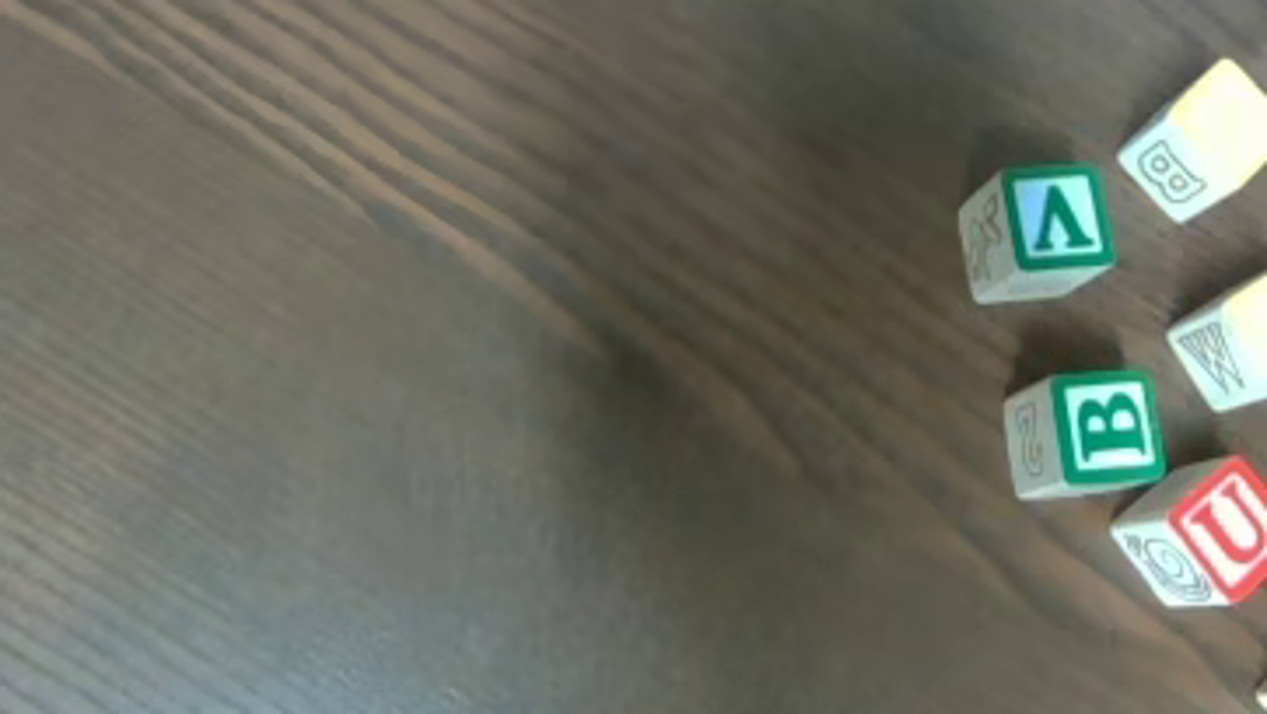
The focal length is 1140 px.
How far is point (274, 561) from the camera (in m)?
0.295
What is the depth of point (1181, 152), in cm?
33.2
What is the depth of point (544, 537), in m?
0.307
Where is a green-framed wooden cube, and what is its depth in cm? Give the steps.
Location: (1086, 414)
Endpoints: (1010, 442), (1160, 425)
Apparent size = √((1160 - 1010)² + (442 - 425)²) = 151 px
Physical size ≈ 4.0 cm
Distance = focal length × physical size / apparent size = 1140 × 4.0 / 151 = 30.2 cm
